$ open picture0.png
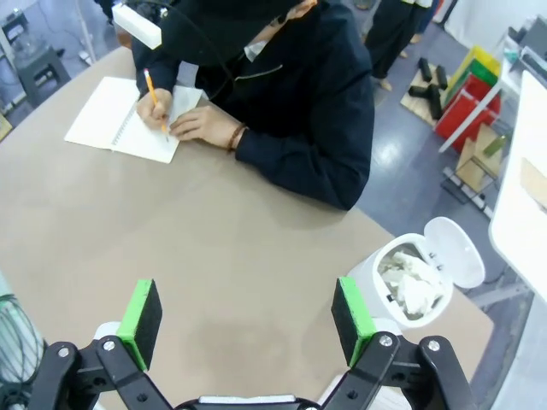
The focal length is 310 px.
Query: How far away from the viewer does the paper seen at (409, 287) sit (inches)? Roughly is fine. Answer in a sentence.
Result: Along the camera's viewing axis, the paper seen at (409, 287) is 16 in out.
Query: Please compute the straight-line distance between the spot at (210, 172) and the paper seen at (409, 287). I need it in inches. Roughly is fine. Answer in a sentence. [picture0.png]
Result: The spot at (210, 172) and the paper seen at (409, 287) sit about 16 in from each other.
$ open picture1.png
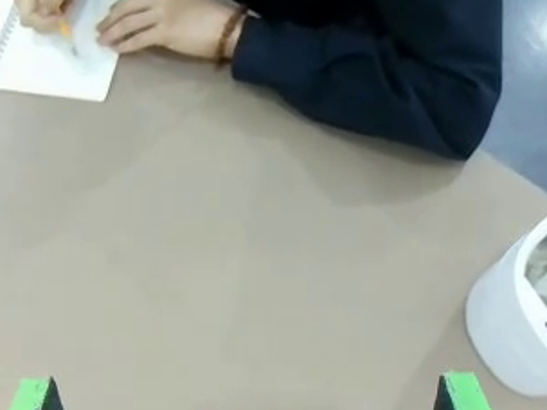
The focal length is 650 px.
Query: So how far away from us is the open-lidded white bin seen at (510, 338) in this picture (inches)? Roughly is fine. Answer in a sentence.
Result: The distance from the camera to the open-lidded white bin seen at (510, 338) is 19 in.
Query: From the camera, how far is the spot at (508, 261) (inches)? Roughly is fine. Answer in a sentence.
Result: Along the camera's viewing axis, the spot at (508, 261) is 18 in out.
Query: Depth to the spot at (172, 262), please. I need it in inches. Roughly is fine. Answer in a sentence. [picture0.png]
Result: The range from the camera to the spot at (172, 262) is 20 in.
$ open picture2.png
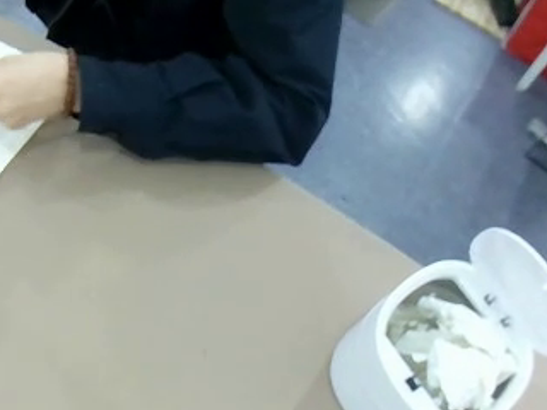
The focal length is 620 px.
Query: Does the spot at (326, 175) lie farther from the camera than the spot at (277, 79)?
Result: yes
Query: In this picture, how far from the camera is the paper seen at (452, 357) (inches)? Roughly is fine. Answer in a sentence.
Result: From the viewpoint of this photo, the paper seen at (452, 357) is 18 in away.
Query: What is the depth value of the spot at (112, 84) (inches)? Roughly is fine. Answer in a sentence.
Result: The spot at (112, 84) is at a depth of 23 in.
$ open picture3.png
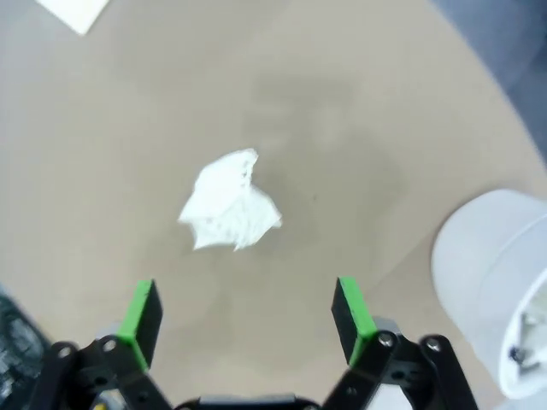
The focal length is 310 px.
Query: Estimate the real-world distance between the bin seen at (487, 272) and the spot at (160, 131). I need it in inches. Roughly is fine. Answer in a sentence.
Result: The segment joining the bin seen at (487, 272) and the spot at (160, 131) has a length of 11 in.
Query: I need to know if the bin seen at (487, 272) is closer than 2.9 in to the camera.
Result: no
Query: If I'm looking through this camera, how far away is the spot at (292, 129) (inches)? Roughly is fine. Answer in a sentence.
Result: The spot at (292, 129) has a depth from the camera of 10 in.
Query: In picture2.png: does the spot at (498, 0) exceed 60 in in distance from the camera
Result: yes
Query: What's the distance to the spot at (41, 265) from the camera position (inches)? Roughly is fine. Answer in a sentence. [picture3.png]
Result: The distance from the camera to the spot at (41, 265) is 12 in.
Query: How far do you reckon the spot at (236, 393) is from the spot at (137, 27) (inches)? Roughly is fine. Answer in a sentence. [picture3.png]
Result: The actual distance between the spot at (236, 393) and the spot at (137, 27) is close to 16 in.
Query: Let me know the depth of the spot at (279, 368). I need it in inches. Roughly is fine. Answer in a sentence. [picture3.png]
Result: Relative to the camera, the spot at (279, 368) sits at a depth of 12 in.
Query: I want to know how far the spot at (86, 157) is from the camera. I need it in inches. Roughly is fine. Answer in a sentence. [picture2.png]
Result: The camera's distance to the spot at (86, 157) comes out to 25 in.
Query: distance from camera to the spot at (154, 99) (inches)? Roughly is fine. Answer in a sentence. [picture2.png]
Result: The distance from the camera to the spot at (154, 99) is 23 in.
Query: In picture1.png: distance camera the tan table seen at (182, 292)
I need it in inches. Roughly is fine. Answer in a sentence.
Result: The depth of the tan table seen at (182, 292) is 23 in.
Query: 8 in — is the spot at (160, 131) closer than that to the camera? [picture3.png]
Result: no
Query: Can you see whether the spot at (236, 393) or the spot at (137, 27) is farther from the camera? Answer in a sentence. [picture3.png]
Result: Depth comparison of the spot at (236, 393) and the spot at (137, 27): the farther is the spot at (236, 393).
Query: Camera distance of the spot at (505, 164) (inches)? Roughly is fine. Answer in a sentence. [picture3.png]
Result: The spot at (505, 164) sits 10 in from the camera.
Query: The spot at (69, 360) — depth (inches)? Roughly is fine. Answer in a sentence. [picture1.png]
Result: The estimated depth of the spot at (69, 360) from the camera is 22 in.
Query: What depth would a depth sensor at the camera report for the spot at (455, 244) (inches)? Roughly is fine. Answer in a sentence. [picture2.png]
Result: Looking through the camera, the spot at (455, 244) is about 68 in away.
